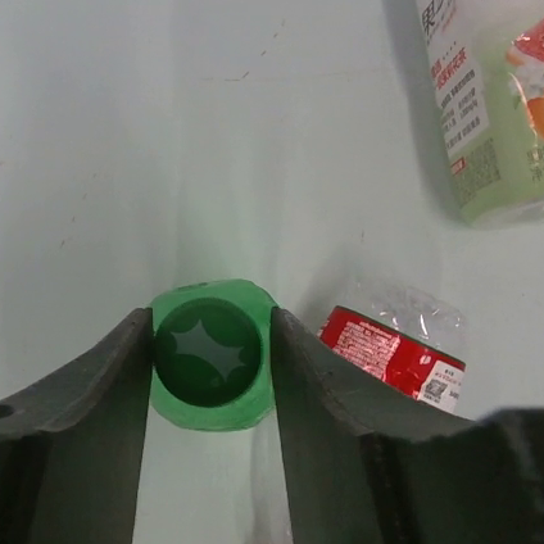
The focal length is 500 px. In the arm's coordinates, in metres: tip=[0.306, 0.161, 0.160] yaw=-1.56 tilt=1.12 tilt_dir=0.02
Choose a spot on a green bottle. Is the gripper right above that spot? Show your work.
Green bottle: pixel (213, 377)
Going straight down, the gripper lands at: (210, 321)
Error right in the picture ≈ 0.002 m
Error up in the picture ≈ -0.017 m
Picture right, in the arm's axes = (cos(yaw), sin(yaw)) = (cos(-1.56), sin(-1.56)) = (0.011, -1.000)
Picture up, in the arm's axes = (-sin(yaw), cos(yaw)) = (1.000, 0.011)
Move = error right × picture right + error up × picture up = 0.002 × (0.011, -1.000) + (-0.017) × (1.000, 0.011) = (-0.017, -0.002) m
Target = tip + move = (0.306, 0.161) + (-0.017, -0.002) = (0.289, 0.159) m
Length of the move = √((-0.017)² + (-0.002)²) = 0.017 m
Lined up (within 0.02 m)? 0.017 < 0.02, so yes
